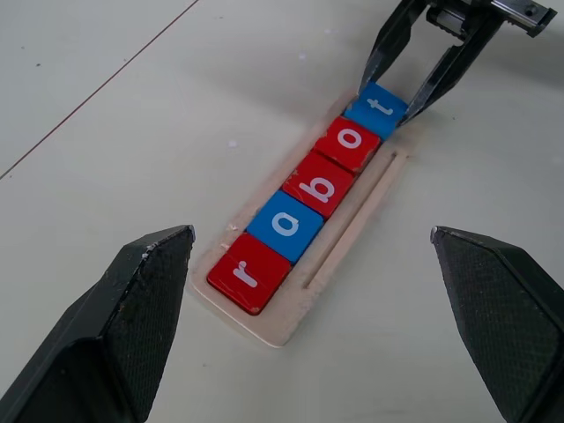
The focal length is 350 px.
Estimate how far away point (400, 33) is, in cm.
22.0
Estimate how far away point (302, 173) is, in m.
0.202
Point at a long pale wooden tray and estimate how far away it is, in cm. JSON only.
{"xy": [275, 325], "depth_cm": 16.8}
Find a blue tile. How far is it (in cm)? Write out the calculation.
Position in the image: (286, 225)
Edge pixels: (261, 208), (310, 241)
Apparent size = √((310 - 261)² + (241 - 208)²) = 59 px
Real size ≈ 3.2 cm
Distance = focal length · real size / apparent size = 350 · 3.2 / 59 = 19.0 cm
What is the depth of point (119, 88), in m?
0.222
